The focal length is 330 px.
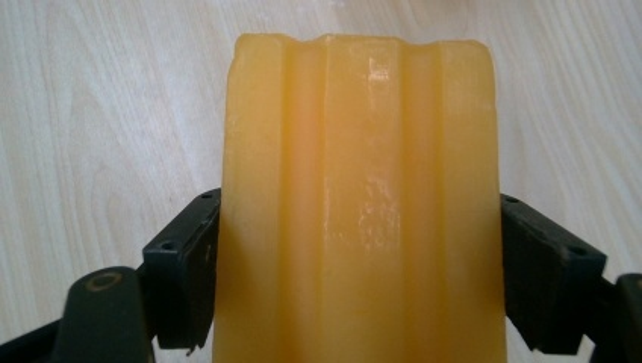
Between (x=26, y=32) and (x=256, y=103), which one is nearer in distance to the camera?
(x=256, y=103)

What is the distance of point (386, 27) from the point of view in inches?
6.28

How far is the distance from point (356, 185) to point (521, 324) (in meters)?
0.046

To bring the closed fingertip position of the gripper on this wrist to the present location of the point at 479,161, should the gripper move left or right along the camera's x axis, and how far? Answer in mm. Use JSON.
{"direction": "right", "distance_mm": 27}

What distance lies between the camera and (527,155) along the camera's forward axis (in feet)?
0.512

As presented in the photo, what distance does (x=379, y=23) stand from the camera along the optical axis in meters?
0.159

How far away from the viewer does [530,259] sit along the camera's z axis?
6.7cm

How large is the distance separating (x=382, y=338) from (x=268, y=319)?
0.025 metres

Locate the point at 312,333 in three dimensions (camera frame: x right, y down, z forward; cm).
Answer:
(-0.2, 3.3, 7.0)

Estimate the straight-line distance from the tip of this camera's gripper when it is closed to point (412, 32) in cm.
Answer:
9.9

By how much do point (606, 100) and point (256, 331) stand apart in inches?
7.62

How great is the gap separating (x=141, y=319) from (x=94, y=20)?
16.2 centimetres

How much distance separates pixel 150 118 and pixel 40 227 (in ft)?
0.220

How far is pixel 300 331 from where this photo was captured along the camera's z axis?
7.1cm

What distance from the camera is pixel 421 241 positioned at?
2.86 inches

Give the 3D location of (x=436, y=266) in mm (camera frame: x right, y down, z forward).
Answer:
(25, 19, 72)

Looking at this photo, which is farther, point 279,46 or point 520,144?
point 520,144

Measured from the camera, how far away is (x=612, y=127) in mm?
160

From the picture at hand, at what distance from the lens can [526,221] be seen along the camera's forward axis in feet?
0.232

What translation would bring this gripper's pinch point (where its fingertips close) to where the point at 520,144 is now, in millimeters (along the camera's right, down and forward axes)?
(87, -24, 44)

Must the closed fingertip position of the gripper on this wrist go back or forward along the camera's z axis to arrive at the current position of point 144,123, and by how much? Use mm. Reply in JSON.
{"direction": "forward", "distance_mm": 37}

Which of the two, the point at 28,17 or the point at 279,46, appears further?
the point at 28,17

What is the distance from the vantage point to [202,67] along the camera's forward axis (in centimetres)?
15.4

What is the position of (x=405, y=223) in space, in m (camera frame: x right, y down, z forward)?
(0.019, 0.009, 0.073)

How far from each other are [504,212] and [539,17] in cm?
14.4
